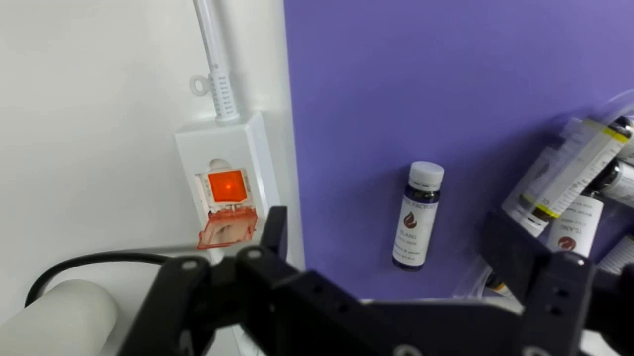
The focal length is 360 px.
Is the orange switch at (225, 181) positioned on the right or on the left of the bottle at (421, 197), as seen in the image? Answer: left
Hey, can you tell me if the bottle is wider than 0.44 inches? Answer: yes
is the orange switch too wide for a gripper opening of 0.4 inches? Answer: yes
